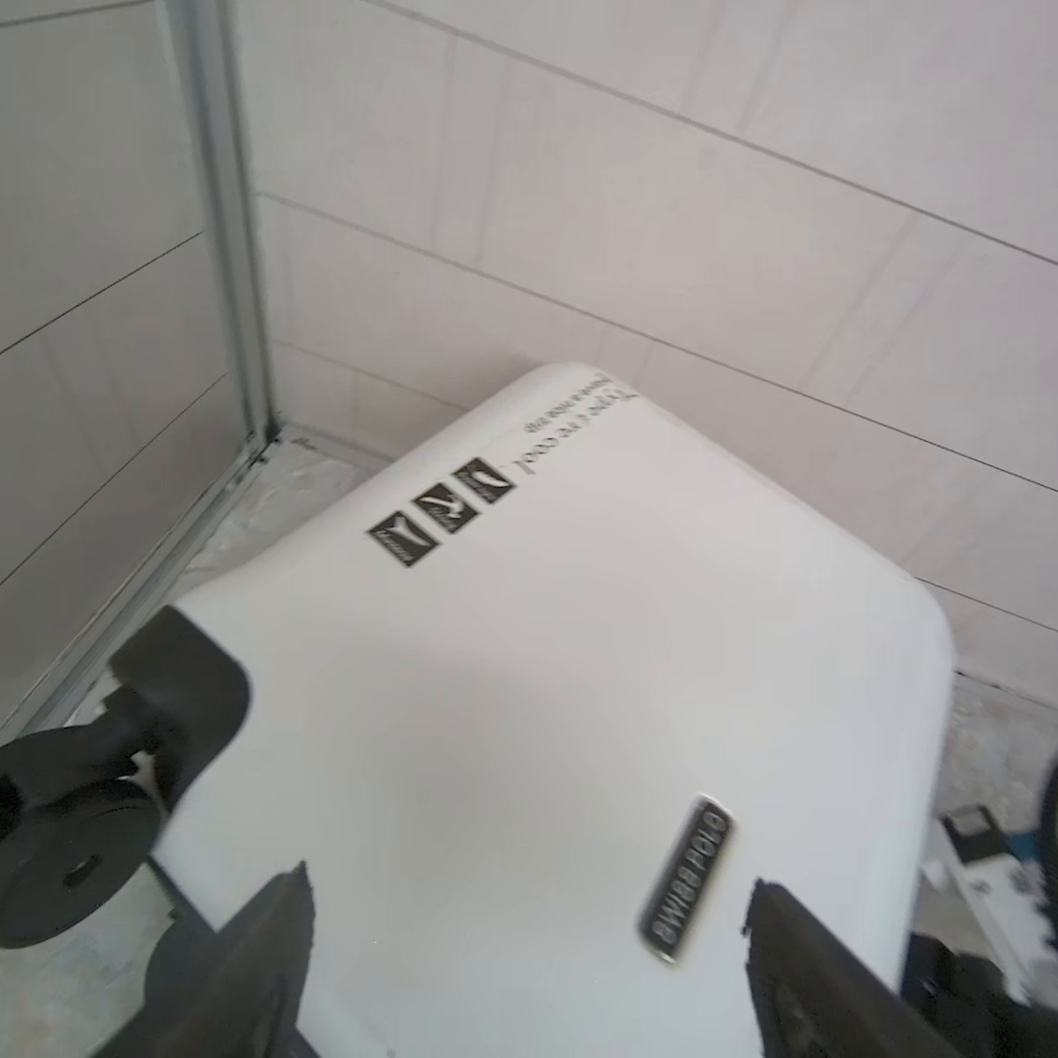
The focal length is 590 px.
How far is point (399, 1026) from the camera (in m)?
0.171
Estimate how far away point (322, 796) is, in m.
0.203
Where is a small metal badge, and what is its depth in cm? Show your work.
Pixel: (686, 880)
Endpoints: (651, 952), (719, 806)
Size in the image = sqrt((719 - 651)^2 + (952 - 806)^2) = 161 px
True size: about 5.5 cm
Depth = focal length * true size / size in the image = 590 * 5.5 / 161 = 20.2 cm
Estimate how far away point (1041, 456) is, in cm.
46.8
